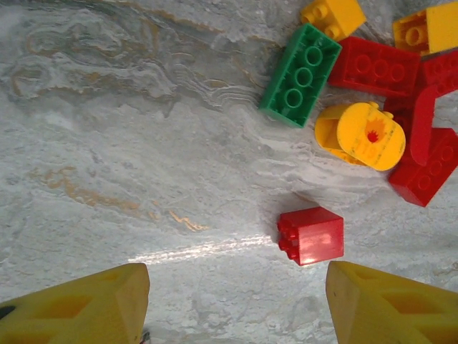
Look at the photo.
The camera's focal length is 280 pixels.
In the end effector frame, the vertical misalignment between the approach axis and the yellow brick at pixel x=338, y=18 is 3 inches up.
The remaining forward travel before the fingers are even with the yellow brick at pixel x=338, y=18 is 6 inches.
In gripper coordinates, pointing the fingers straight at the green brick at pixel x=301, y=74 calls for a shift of 2 inches to the right and 2 inches up.
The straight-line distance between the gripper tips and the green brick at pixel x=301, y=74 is 6 inches.
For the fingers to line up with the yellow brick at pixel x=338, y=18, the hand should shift 3 inches to the right.
